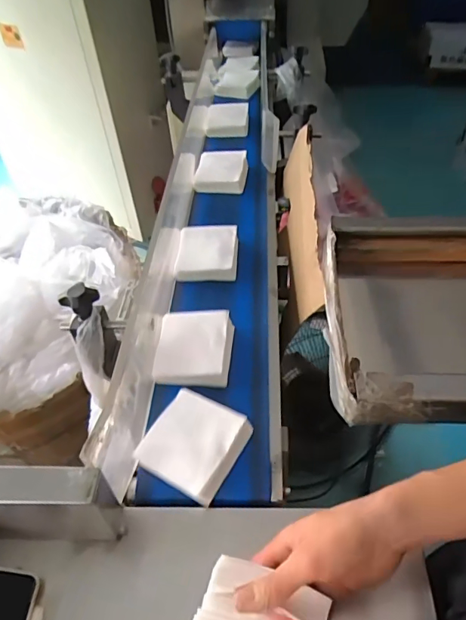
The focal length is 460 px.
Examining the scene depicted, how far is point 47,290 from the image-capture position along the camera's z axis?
88.6cm

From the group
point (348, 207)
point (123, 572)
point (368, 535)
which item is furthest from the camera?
point (348, 207)

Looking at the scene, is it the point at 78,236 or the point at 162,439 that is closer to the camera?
the point at 162,439

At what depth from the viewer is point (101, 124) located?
1624 millimetres

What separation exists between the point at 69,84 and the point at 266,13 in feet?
2.506

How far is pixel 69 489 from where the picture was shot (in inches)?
16.10

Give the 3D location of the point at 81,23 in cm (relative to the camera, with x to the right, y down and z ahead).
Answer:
(-45.4, -85.8, 138.1)

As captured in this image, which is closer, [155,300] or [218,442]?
[218,442]

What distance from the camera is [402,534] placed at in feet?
1.175

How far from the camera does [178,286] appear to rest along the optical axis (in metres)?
0.723

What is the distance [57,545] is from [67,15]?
146.5cm

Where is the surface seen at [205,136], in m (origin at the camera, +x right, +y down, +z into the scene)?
(-0.059, -0.381, 1.009)

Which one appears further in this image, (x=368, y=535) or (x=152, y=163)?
(x=152, y=163)

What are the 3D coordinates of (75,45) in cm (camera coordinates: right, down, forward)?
(-49.9, -83.6, 146.3)

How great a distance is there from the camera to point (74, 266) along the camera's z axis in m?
0.947

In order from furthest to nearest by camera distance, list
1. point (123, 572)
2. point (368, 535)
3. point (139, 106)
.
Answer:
1. point (139, 106)
2. point (123, 572)
3. point (368, 535)

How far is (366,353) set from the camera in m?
1.401

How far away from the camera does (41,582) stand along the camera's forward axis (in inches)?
17.89

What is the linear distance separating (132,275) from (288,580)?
85.5 cm

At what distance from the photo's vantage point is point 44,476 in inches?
16.41

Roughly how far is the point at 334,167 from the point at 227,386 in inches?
53.23

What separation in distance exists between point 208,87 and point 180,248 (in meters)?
0.677

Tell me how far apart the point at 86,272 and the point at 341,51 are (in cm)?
231.9
